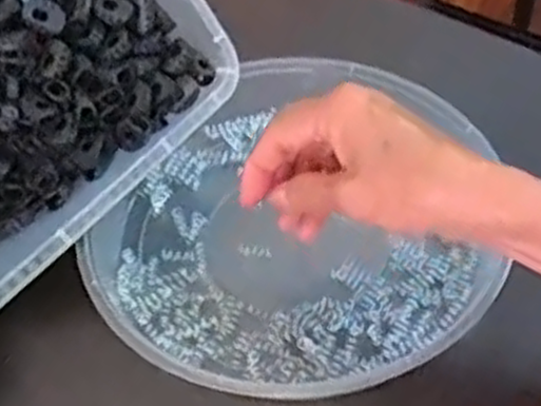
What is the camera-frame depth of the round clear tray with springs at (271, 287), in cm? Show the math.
Opposite edges: (77, 260), (509, 263)
Real size parallel to the image plane ≈ 24.4 cm
Size in pixels = √((509 − 77)² + (263 − 260)²) = 432 px
Focal length ≈ 810 px
Depth = focal length × real size / size in pixels = 810 × 24.4 / 432 = 45.8 cm
